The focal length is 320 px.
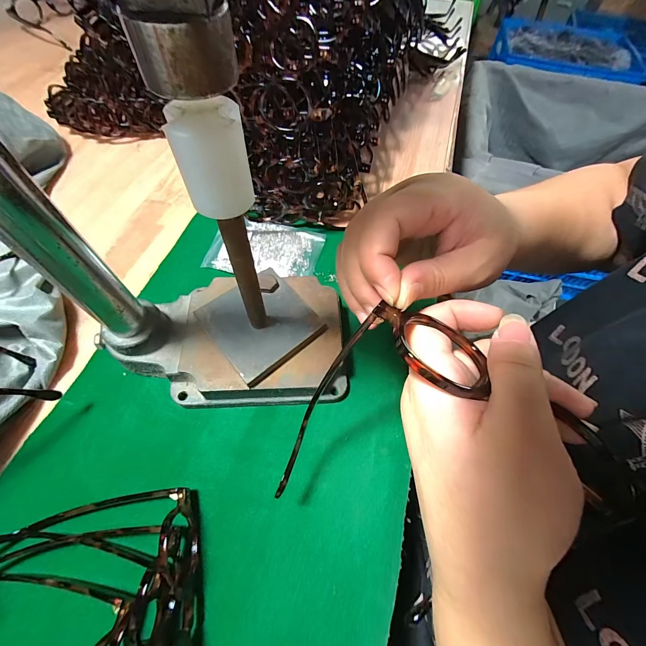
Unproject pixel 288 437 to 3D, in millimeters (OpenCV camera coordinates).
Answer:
(-28, 93, 256)

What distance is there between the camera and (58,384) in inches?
10.78

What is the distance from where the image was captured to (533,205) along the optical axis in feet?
0.69

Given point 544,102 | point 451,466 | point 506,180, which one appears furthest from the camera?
point 544,102

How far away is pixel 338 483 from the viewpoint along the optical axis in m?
0.24

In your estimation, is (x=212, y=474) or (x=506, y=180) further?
(x=506, y=180)

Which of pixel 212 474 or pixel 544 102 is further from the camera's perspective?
pixel 544 102

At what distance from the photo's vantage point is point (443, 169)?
17.43 inches

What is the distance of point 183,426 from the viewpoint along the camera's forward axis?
0.841 ft

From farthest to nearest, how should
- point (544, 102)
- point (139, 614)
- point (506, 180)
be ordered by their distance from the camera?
point (544, 102)
point (506, 180)
point (139, 614)

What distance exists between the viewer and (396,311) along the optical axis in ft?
0.47

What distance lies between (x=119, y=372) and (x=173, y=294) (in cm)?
9.1

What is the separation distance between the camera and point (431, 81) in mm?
532

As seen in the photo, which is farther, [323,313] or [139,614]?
[323,313]

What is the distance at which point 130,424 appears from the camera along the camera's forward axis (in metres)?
0.26

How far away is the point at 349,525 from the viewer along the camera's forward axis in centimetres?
22.6

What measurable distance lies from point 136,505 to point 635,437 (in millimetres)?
315

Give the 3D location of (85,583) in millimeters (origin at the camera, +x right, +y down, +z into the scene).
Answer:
(-153, 167, 203)

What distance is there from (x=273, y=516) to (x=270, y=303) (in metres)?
0.16

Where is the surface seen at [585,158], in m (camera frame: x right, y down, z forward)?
(0.799, -0.502, 0.964)

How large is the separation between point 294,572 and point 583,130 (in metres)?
1.28

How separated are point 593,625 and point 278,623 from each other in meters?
0.17

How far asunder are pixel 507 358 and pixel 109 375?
29.8 centimetres
